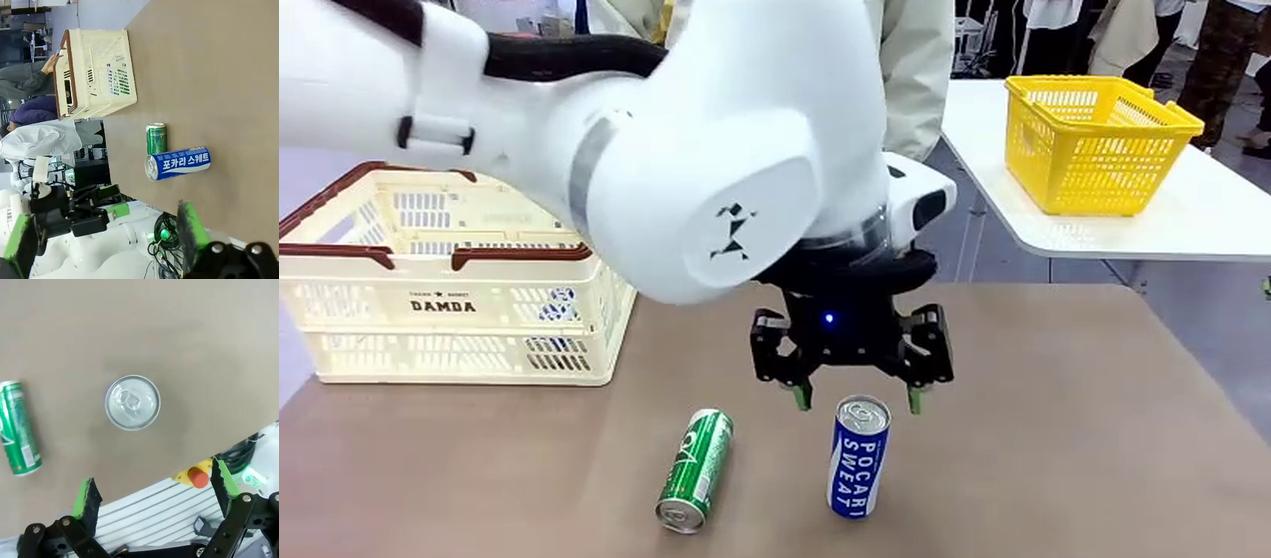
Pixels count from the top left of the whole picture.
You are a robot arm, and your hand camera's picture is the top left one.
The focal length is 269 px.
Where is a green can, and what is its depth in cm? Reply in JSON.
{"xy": [157, 138], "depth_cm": 66.9}
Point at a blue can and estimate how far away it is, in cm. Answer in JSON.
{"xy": [178, 162], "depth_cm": 50.4}
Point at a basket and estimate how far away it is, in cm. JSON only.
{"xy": [94, 71], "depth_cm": 79.2}
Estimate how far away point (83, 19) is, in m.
4.315
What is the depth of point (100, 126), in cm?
217.5
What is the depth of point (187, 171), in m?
0.514
